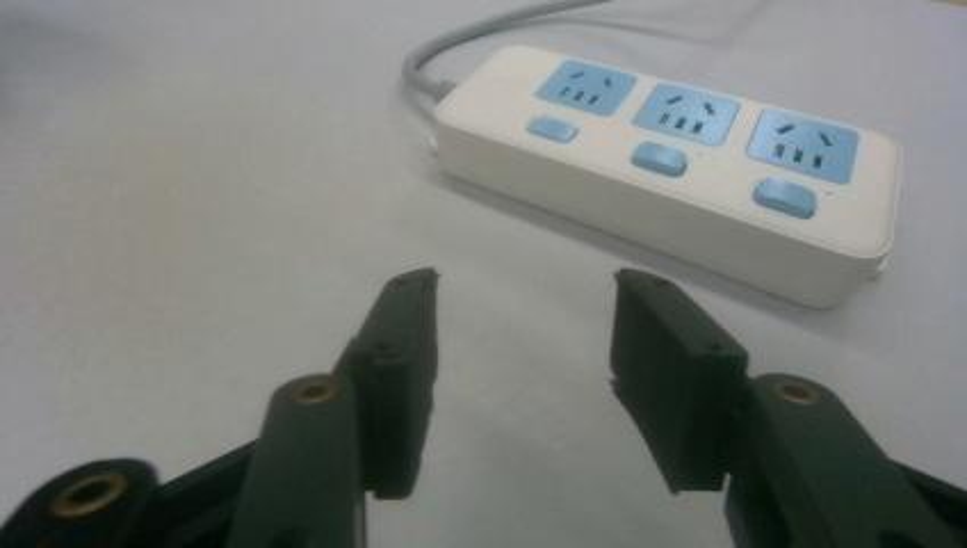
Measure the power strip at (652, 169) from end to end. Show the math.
Actual size: about 16.1 cm
Opposite edges: (437, 115), (892, 231)
Size in the image = sqrt((892 - 437)^2 + (231 - 115)^2) = 470 px
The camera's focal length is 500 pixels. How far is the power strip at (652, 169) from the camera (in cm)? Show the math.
Distance = focal length * actual size / size in the image = 500 * 16.1 / 470 = 17.1 cm
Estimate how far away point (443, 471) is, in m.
0.141
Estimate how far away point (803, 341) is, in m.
0.164
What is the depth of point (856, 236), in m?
0.151
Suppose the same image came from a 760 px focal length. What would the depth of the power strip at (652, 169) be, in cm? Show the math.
Distance = focal length * actual size / size in the image = 760 * 16.1 / 470 = 26.0 cm
